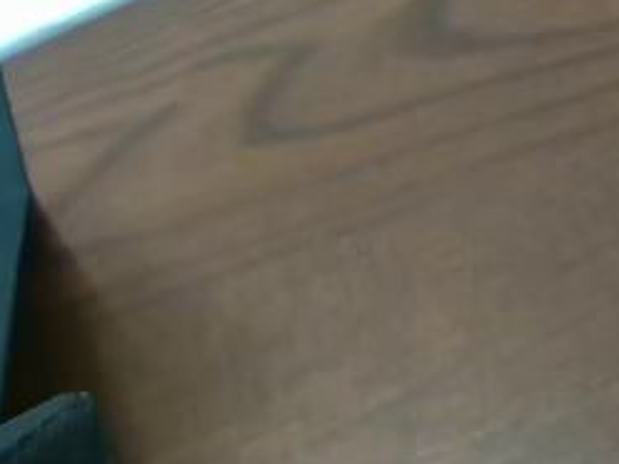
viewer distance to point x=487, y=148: 36 cm.
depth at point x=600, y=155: 34 cm.
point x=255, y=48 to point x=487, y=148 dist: 13 cm.
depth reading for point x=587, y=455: 33 cm.
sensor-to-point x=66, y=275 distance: 44 cm.
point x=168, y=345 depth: 41 cm.
